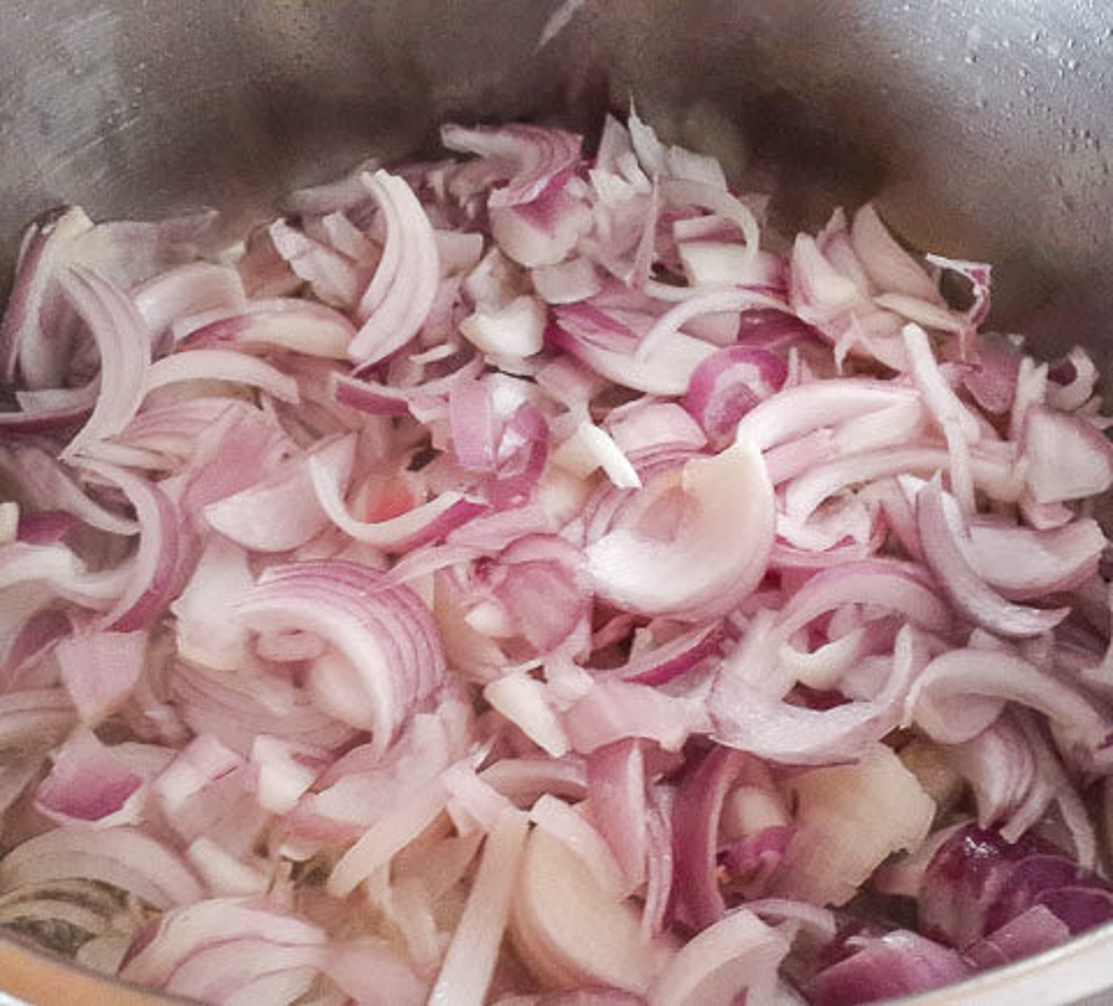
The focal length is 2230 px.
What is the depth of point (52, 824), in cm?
43.0
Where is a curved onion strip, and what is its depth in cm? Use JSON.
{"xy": [889, 467], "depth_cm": 47.1}
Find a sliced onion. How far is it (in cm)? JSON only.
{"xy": [358, 631], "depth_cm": 43.8}
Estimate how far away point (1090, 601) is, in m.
0.464
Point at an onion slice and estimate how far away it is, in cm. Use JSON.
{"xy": [699, 543], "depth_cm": 44.7}
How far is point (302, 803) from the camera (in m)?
0.425
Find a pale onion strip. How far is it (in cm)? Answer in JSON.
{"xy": [376, 529], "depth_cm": 45.4}
